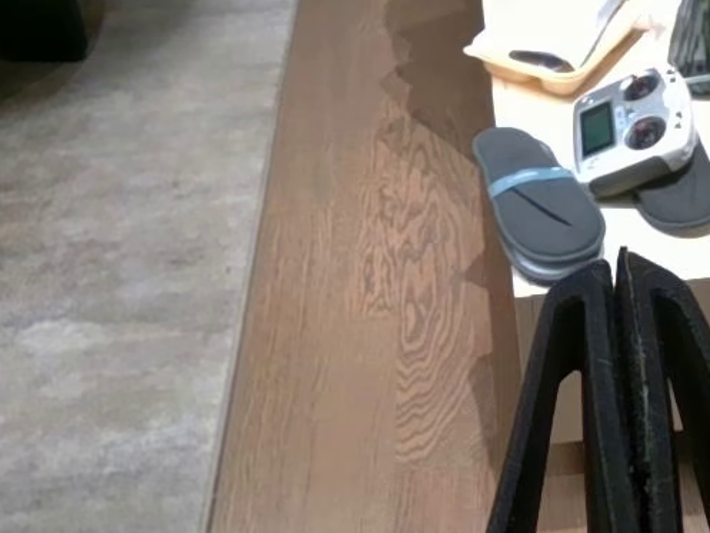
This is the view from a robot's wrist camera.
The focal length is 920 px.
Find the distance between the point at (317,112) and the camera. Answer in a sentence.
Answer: From the lens, the point at (317,112) is about 2.068 m away.
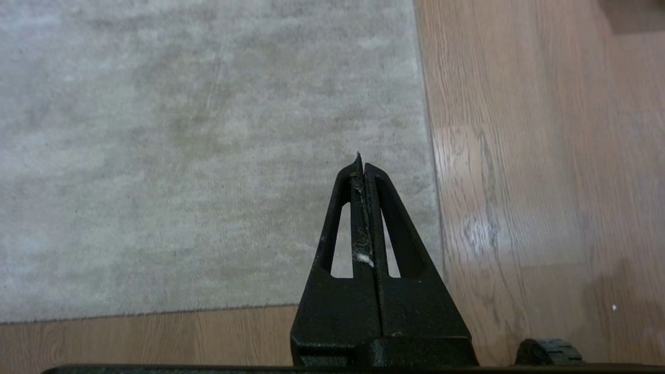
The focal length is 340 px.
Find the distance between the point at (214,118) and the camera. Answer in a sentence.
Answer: From the lens, the point at (214,118) is about 0.721 m away.
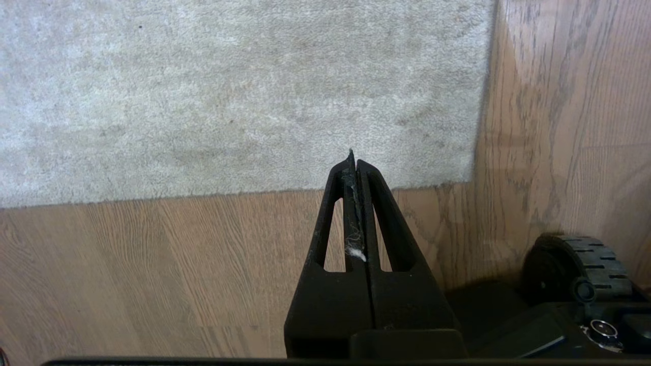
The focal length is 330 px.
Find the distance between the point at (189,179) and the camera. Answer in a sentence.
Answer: From the lens, the point at (189,179) is about 0.495 m away.
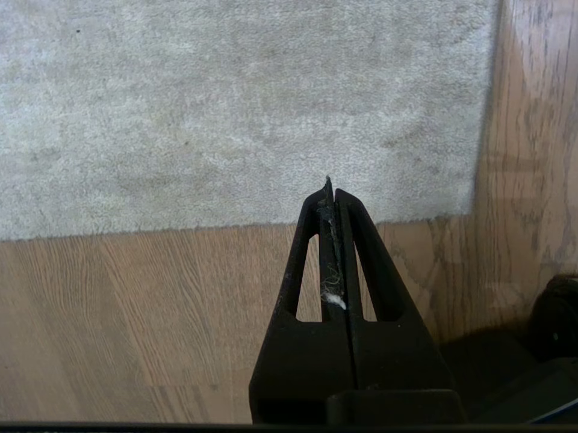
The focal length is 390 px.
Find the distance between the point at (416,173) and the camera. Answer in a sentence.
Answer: From the lens, the point at (416,173) is about 0.449 m away.
